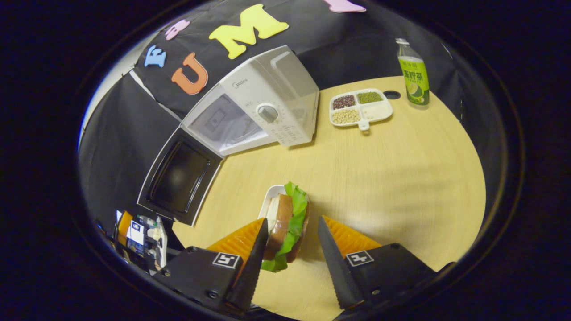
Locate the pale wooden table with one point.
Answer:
[401,178]

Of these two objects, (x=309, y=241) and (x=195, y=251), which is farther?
(x=309, y=241)

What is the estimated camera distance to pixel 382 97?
0.249 metres

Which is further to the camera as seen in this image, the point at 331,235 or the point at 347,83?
the point at 347,83

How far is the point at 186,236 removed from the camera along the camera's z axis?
402 mm

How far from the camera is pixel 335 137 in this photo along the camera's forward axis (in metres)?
0.293

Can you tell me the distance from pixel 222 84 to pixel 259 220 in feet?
0.856

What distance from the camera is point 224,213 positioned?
1.132 ft

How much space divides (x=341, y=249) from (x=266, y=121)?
0.258m

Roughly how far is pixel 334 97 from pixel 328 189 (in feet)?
0.907

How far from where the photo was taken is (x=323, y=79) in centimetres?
49.8

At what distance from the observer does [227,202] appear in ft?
1.193

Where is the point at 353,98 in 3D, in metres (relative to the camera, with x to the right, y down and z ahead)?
(0.166, -0.183, 0.290)

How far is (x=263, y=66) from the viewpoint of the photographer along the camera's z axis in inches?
7.20

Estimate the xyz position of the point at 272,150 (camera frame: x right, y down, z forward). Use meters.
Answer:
(-0.040, -0.042, 0.389)

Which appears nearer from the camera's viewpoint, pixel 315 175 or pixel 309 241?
pixel 309 241

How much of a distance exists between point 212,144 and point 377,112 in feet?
1.758

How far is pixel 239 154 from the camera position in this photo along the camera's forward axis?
486 mm
